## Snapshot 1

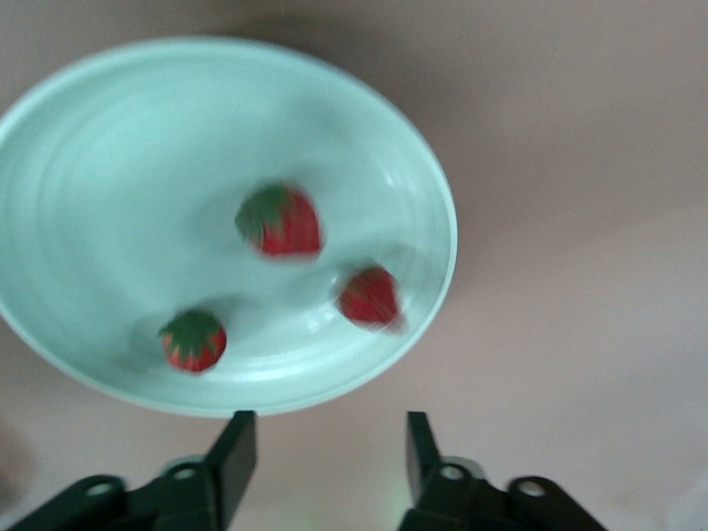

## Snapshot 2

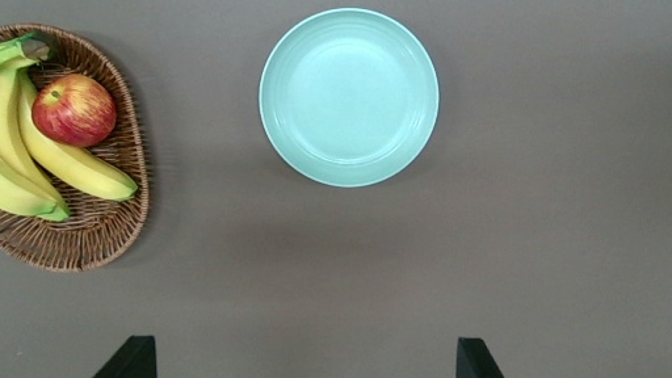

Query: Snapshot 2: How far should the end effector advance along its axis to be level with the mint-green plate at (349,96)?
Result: around 42.5 centimeters
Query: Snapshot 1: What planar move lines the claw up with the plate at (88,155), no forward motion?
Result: left: 9.2 centimeters / up: 10.6 centimeters
